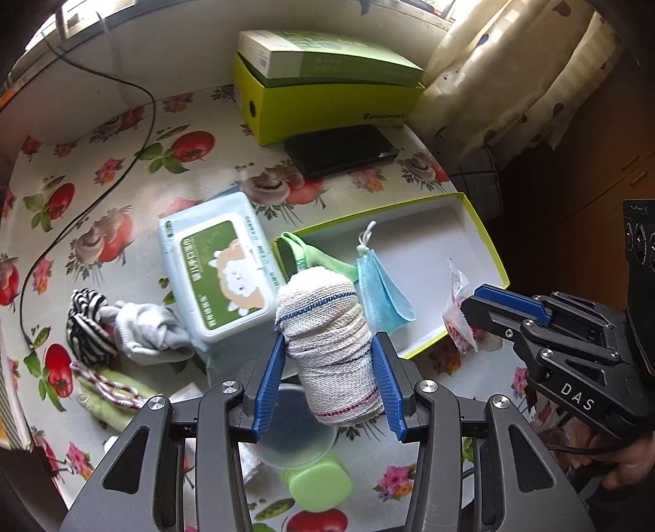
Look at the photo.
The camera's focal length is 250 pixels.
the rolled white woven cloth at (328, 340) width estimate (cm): 3.9
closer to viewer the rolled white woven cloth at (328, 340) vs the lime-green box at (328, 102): rolled white woven cloth
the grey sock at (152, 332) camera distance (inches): 6.6
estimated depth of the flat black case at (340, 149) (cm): 32.5
